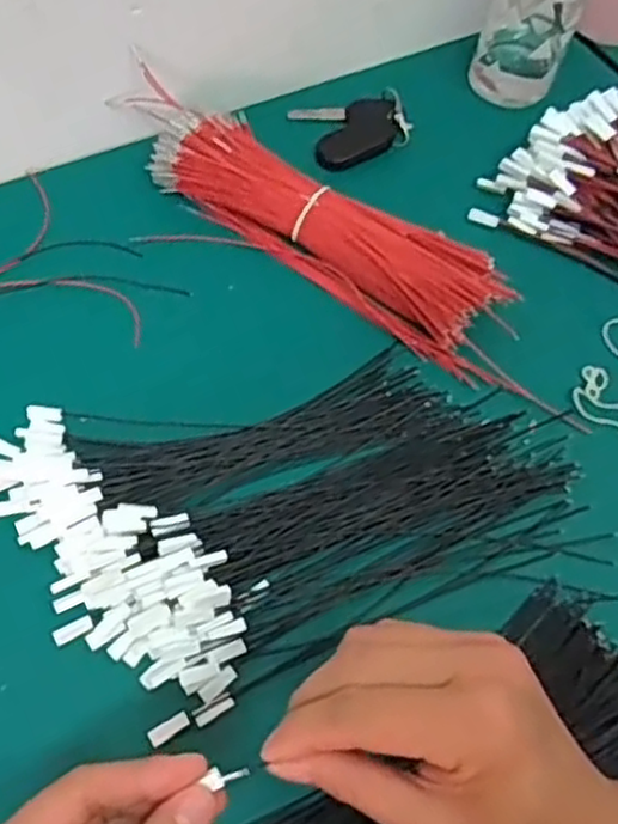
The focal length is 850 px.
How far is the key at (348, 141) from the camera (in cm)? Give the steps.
Opposite edges: (288, 118), (397, 101)
True size ≈ 7.8 cm
Size in pixels = √((397 - 288)² + (118 - 101)²) = 110 px
Depth = focal length × true size / size in pixels = 850 × 7.8 / 110 = 60.3 cm
